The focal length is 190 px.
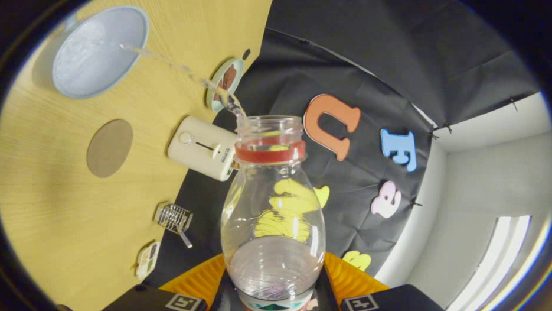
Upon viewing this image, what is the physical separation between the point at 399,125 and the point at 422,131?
1.169 ft

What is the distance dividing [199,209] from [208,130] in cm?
46.1

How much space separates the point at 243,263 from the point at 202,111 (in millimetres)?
542

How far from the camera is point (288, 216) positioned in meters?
0.086

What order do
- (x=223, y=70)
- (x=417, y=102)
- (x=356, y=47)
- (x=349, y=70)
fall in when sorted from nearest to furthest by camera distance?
(x=223, y=70) < (x=356, y=47) < (x=349, y=70) < (x=417, y=102)

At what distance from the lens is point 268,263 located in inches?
3.23

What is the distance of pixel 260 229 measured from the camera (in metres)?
0.084

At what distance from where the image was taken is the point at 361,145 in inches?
41.74

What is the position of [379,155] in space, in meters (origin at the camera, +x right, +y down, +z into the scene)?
(0.654, -0.018, 1.111)

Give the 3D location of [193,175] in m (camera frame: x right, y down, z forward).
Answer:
(-0.337, 0.088, 0.736)

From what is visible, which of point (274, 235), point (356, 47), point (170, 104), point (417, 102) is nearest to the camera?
point (274, 235)

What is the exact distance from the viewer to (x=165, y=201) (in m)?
0.518

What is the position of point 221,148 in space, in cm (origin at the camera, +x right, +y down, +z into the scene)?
(-12.6, -2.1, 43.6)

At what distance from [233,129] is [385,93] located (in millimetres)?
1024

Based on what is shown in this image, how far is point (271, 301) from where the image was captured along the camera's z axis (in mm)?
81

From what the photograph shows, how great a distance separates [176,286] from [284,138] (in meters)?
0.108

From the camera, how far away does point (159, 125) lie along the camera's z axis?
0.354 metres

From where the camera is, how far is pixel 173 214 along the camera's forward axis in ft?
1.635

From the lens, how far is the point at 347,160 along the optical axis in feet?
3.331

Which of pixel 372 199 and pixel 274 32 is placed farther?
pixel 372 199

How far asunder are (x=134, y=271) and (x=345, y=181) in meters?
1.065

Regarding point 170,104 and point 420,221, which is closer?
point 170,104
